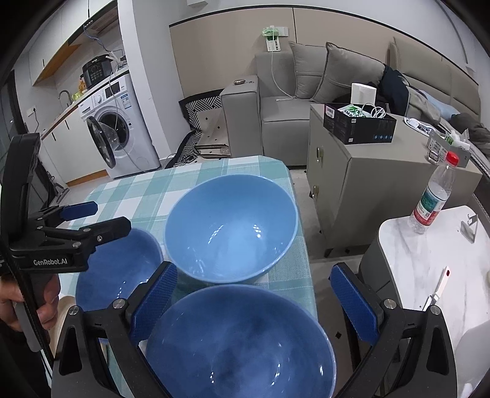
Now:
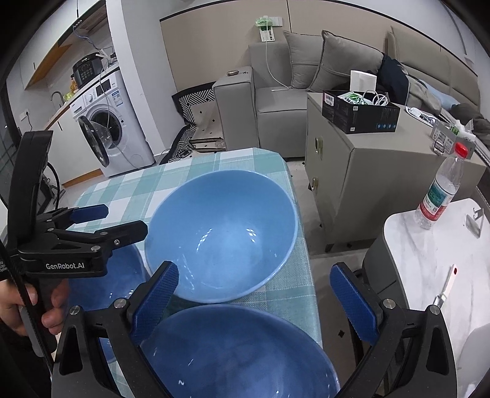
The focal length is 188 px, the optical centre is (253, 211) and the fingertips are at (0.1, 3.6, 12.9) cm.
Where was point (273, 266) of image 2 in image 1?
[276, 255]
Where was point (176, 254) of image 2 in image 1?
[190, 246]
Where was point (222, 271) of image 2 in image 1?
[230, 262]
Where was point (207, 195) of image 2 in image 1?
[219, 195]
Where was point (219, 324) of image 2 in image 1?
[229, 303]
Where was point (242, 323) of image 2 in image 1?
[249, 301]
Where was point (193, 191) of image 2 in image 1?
[204, 193]
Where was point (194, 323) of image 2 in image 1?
[204, 301]
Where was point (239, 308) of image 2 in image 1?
[246, 287]
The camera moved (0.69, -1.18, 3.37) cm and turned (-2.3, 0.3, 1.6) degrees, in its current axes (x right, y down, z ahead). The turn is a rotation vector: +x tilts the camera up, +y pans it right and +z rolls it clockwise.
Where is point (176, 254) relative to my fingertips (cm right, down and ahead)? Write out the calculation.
In image 1: (190, 246)
Lens distortion: too large to triangulate
Estimated depth ≈ 21.4 cm
Right of the camera ≈ -9.5 cm
Down from the camera ≈ 5.3 cm
From the fingertips = (right, down, depth) - fingertips = (-9.5, 5.3, 21.4) - (0.1, 3.6, 12.9) = (-9.6, 1.7, 8.5) cm
Would the fingertips close on that exact spot? no
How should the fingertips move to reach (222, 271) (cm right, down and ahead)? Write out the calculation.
In image 1: (230, 262)
Lens distortion: too large to triangulate
Estimated depth ≈ 22.7 cm
Right of the camera ≈ -3.9 cm
Down from the camera ≈ 7.5 cm
From the fingertips = (right, down, depth) - fingertips = (-3.9, 7.5, 22.7) - (0.1, 3.6, 12.9) = (-4.0, 3.9, 9.8) cm
Would the fingertips close on that exact spot? no
